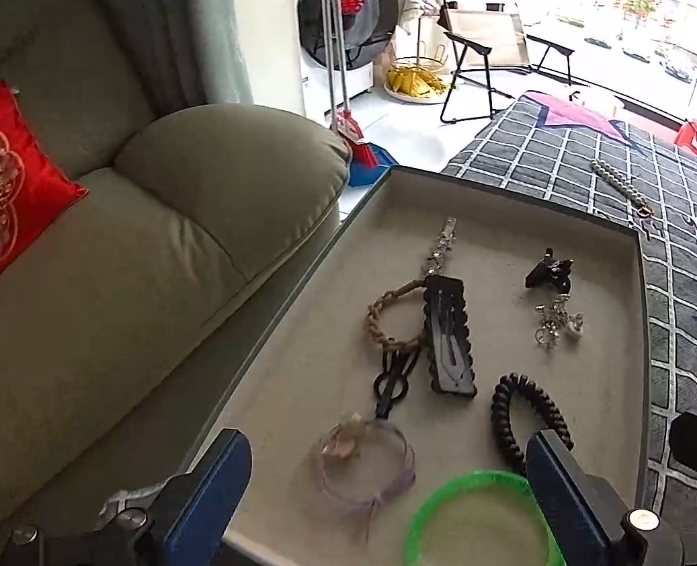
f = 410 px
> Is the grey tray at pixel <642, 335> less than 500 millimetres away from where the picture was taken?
Yes.
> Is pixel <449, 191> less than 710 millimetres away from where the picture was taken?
Yes.
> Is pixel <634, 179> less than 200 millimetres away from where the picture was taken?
No.
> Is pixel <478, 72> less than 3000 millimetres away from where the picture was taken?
Yes.
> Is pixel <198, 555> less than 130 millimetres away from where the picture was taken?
Yes.
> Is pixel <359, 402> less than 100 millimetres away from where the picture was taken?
No.
